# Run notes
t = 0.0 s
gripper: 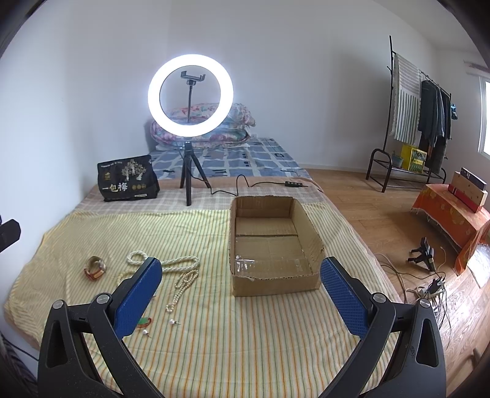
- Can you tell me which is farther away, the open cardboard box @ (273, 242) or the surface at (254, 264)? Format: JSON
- {"value": "open cardboard box @ (273, 242)"}
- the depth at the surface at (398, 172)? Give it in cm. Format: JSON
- {"value_cm": 173.2}
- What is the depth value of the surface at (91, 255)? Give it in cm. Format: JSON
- {"value_cm": 34.8}
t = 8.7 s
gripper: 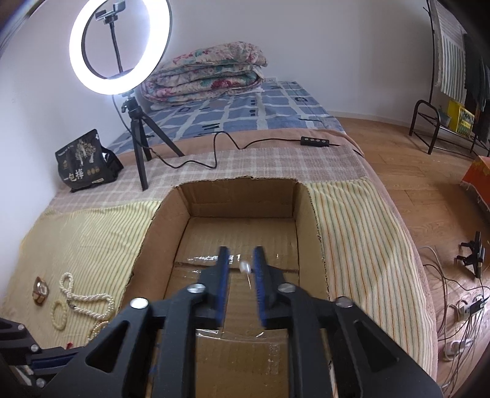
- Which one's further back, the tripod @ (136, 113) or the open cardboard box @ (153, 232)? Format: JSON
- {"value": "tripod"}
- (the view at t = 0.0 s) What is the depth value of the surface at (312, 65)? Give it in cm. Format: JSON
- {"value_cm": 135.4}
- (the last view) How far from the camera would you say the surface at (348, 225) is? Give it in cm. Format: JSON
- {"value_cm": 22.6}
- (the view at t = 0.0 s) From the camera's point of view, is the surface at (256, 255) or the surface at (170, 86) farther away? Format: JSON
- {"value": "surface at (170, 86)"}
